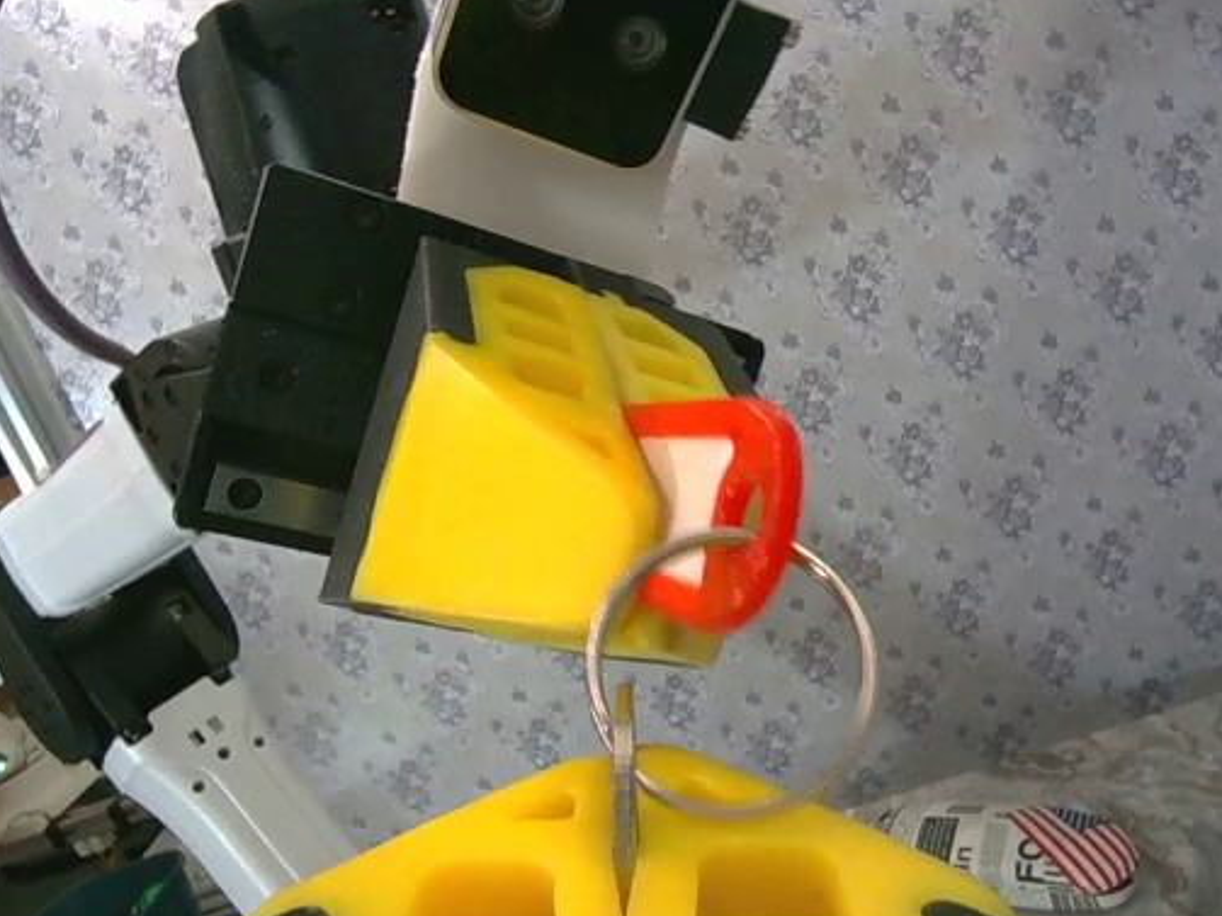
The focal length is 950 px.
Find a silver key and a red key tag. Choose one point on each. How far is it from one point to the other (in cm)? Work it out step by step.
Silver key: pixel (628, 786), depth ≈ 8.1 cm
Red key tag: pixel (720, 458), depth ≈ 9.2 cm
Offset in the image plane ≈ 2.9 cm
Depth offset = 9.2 − 8.1 = 1.1 cm
Distance = √(offset in the image plane² + depth offset²) = √(2.9² + 1.1²) = 3.1 cm
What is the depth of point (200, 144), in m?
0.26
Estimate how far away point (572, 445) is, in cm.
10.3
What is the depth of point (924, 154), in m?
0.65
